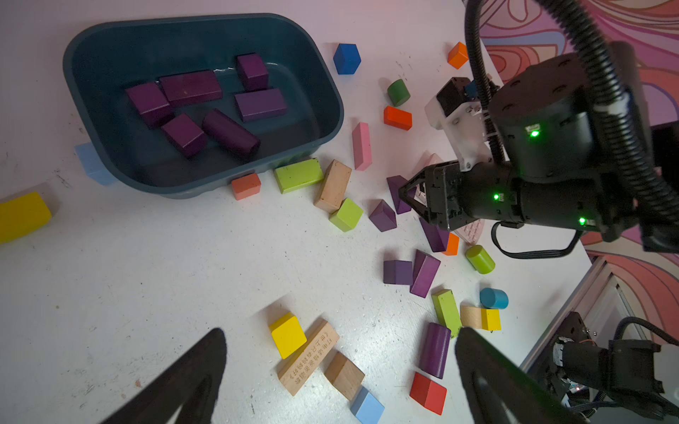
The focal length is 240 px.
The estimated depth of the point at (527, 143) from the camera is 164 millimetres.
The point at (466, 369) appears at a camera distance of 88 millimetres.
The actual distance between the point at (522, 275) and the point at (331, 249) is close to 388 millimetres.
Measured from the camera, the point at (116, 96) is 254 millimetres away.
In this photo, of the point at (331, 249) and the point at (522, 275), the one closer to the camera is the point at (331, 249).
The z-distance from the camera to the point at (242, 59) is 297 millimetres.
Along the camera's viewing axis, the point at (148, 202) is 252 millimetres out.
distance from the point at (466, 369) to the point at (148, 202) is roughly 306 millimetres
